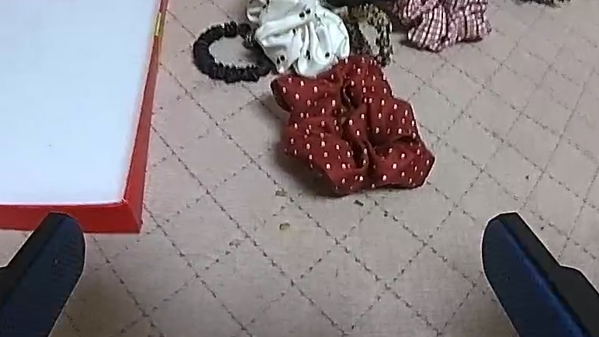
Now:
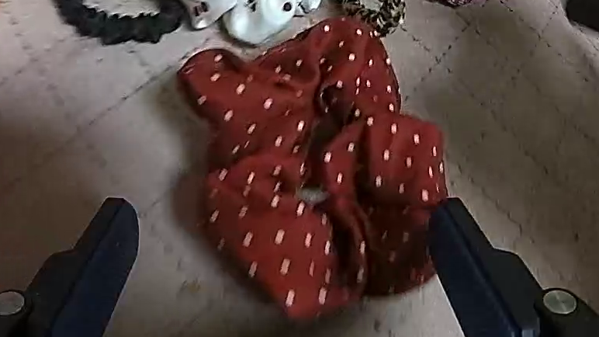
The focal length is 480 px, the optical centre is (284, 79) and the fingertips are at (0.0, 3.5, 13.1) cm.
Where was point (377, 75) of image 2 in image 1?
[377, 83]
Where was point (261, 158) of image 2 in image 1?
[315, 119]
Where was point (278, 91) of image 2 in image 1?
[320, 84]
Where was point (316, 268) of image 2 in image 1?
[343, 164]
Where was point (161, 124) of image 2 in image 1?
[262, 120]
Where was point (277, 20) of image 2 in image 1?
[322, 62]
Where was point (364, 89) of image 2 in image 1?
[368, 88]
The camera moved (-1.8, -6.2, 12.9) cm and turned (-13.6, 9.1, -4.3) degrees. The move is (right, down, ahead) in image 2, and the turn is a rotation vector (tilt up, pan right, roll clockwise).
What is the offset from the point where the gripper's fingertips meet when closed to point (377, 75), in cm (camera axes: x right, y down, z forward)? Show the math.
Same point in image 1: (377, 83)
Lens distortion: small
Corrected for the turn = (377, 83) rotated by (13.6, -9.1, 4.3) degrees = (304, -28)
Parallax in y = -28 - 75 = -103 px
Pixels from centre = -28 - 79 = -107 px
Depth = (focal length * move down - pixels from centre * move ahead) / parallax = (480 * (-6.2) - (-107) * 12.9) / (-103) = (-2976 - (-1380.3)) / (-103) = -1595.7 / (-103) = 15.5 cm
Right of the camera = (x - centre x) * depth / focal length = (377 - 284) * 15.5 / 480 = 3.0 cm
Down from the camera = (y - centre y) * depth / focal length = (75 - 79) * 15.5 / 480 = -0.1 cm
Offset = (right, down, depth) - fingertips = (3.0, -0.1, 15.5) - (0.0, 3.5, 13.1) = (3.0, -3.6, 2.4) cm
If I closed now, would that point be between the fingertips? no
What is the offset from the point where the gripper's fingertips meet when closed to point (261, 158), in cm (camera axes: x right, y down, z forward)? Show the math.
Same point in image 1: (315, 119)
Lens distortion: small
Corrected for the turn = (315, 119) rotated by (13.6, -9.1, 4.3) degrees = (239, 4)
Parallax in y = 4 - 158 = -154 px
Pixels from centre = 4 - 79 = -75 px
Depth = (focal length * move down - pixels from centre * move ahead) / parallax = (480 * (-6.2) - (-75) * 12.9) / (-154) = (-2976 - (-967.5)) / (-154) = -2008.5 / (-154) = 13.0 cm
Right of the camera = (x - centre x) * depth / focal length = (261 - 284) * 13.0 / 480 = -0.6 cm
Down from the camera = (y - centre y) * depth / focal length = (158 - 79) * 13.0 / 480 = 2.1 cm
Offset = (right, down, depth) - fingertips = (-0.6, 2.1, 13.0) - (0.0, 3.5, 13.1) = (-0.6, -1.4, -0.1) cm
If I closed now, would that point be between the fingertips? maybe
